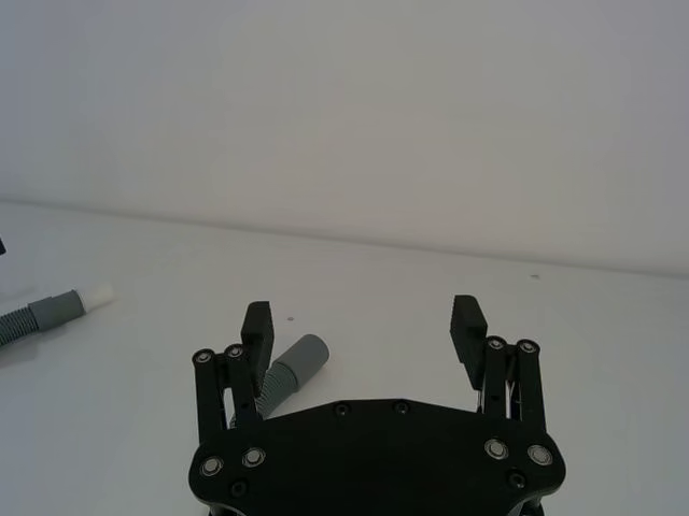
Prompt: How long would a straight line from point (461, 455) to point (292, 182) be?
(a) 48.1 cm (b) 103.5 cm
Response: a

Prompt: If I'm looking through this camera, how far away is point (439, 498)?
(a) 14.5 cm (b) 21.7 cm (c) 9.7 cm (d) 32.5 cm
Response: c

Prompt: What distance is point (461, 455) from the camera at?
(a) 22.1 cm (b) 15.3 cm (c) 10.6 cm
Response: c

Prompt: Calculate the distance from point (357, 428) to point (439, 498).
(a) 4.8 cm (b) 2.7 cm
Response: b

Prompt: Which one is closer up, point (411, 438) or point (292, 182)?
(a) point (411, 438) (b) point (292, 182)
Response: a

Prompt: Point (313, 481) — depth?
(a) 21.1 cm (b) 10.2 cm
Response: b

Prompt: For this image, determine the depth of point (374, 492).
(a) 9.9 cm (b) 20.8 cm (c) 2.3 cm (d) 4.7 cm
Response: a

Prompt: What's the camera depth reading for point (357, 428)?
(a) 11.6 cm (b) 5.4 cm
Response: a

